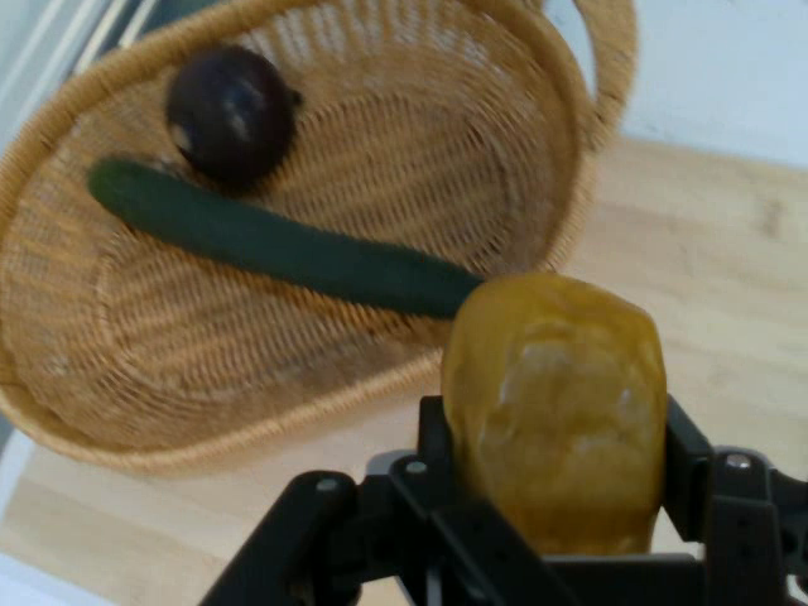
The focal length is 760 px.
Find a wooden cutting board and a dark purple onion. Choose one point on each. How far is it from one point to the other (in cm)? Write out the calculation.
Wooden cutting board: at (718, 253), depth ≈ 41.8 cm
Dark purple onion: at (231, 115), depth ≈ 42.7 cm
Offset in the image plane ≈ 27.8 cm
Depth offset = 42.7 - 41.8 = 0.9 cm
Straight-line distance = sqrt(offset in the image plane^2 + depth offset^2) = sqrt(27.8^2 + 0.9^2) = 27.8 cm
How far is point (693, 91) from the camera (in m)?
0.455
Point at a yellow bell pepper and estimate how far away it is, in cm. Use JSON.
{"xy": [554, 410], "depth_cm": 14.9}
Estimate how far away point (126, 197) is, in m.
0.458
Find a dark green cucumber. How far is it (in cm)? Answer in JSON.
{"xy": [279, 246], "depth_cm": 41.3}
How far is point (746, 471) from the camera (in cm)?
13.6
